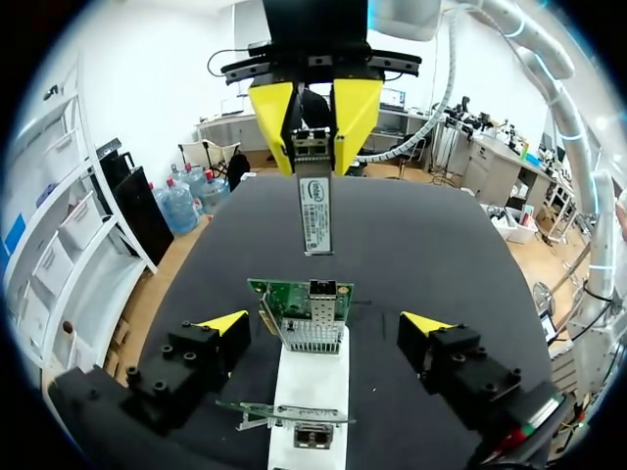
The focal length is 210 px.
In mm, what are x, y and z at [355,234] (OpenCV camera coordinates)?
(58, -9, 373)

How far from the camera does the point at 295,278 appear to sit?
30.4cm

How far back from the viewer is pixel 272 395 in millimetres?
179

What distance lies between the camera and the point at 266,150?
9.353 ft

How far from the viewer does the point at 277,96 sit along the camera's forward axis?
9.9 cm

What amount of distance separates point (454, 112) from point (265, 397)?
2.497 m

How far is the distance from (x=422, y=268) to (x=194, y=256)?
40.8cm

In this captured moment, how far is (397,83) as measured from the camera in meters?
1.954

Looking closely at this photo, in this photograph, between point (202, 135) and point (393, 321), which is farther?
point (202, 135)

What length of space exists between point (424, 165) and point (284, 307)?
275.3 centimetres

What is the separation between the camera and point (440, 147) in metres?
1.999

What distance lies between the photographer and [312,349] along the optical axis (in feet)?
0.607

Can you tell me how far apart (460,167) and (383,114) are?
3.902 feet

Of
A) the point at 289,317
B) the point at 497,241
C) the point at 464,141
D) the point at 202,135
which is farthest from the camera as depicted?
the point at 202,135

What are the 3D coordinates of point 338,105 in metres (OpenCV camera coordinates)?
(0.008, -0.071, 0.092)

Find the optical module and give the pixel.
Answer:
(316, 211)

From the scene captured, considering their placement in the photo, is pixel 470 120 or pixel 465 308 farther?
pixel 470 120

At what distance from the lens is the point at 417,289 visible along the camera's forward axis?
0.932 ft
